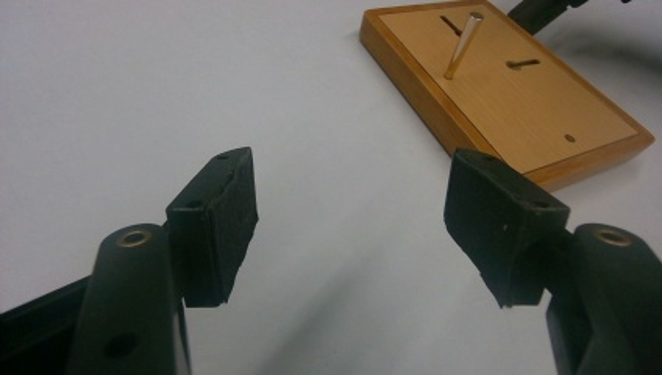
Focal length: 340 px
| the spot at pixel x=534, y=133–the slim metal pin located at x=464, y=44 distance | 6.9 centimetres. |
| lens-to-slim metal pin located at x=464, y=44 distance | 21.1 centimetres. |
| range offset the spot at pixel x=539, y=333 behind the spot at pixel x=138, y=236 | 7.5 centimetres. |
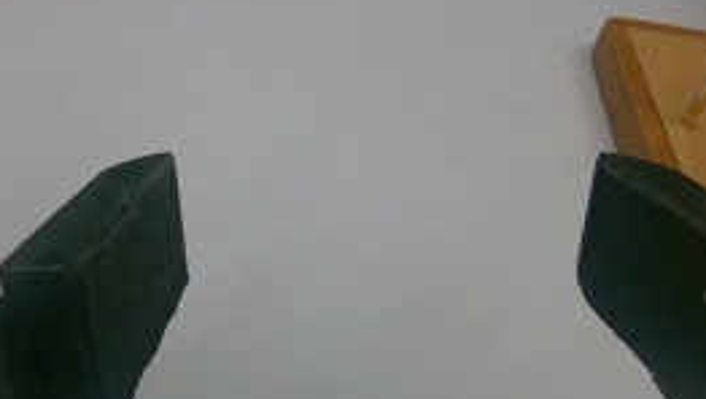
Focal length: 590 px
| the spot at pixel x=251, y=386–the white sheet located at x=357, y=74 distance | 16.9 centimetres. |
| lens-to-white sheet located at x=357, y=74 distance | 28.7 centimetres. |
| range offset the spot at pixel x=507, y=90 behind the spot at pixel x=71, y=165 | 7.2 centimetres. |
